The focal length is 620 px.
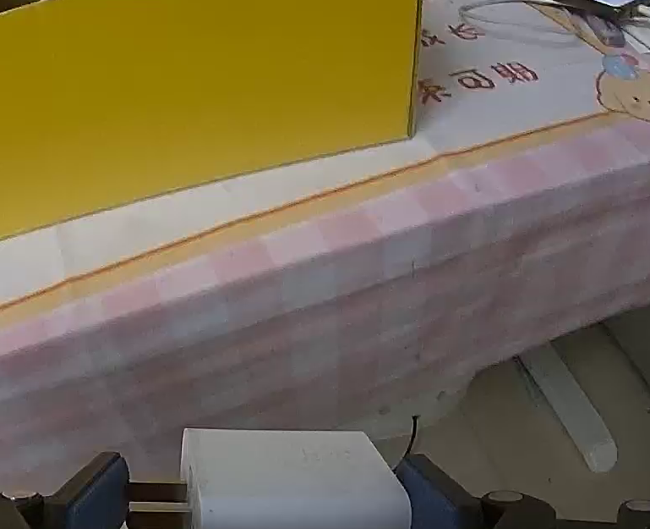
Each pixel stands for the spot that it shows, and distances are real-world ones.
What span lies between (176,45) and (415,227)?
140mm

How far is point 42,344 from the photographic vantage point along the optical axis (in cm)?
25.6

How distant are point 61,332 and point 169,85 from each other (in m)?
0.121

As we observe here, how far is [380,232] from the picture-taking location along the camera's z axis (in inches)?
11.85

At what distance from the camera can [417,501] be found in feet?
0.388

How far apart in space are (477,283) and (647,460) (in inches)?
34.29

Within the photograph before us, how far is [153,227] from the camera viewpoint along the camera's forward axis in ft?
0.994

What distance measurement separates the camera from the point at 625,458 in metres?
0.999

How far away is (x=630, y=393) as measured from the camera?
109.0 centimetres

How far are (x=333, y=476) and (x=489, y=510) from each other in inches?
1.40

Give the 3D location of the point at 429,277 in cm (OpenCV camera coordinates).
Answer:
(5.6, 0.6, 33.6)

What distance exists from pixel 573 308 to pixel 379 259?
0.206 m

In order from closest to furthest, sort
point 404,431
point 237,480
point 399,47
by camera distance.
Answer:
1. point 237,480
2. point 399,47
3. point 404,431

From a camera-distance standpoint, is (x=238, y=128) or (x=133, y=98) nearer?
(x=133, y=98)

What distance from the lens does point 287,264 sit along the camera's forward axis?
28.7 cm

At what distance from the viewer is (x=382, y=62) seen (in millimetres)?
307

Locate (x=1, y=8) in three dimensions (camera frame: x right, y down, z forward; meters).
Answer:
(-0.232, -0.194, 0.396)

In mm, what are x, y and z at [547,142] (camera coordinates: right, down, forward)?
(132, -73, 355)

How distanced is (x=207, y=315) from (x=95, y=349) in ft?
0.176

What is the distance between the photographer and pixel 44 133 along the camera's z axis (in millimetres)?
266

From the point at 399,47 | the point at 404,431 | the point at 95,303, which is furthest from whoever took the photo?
the point at 404,431

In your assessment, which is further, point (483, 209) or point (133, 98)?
point (483, 209)
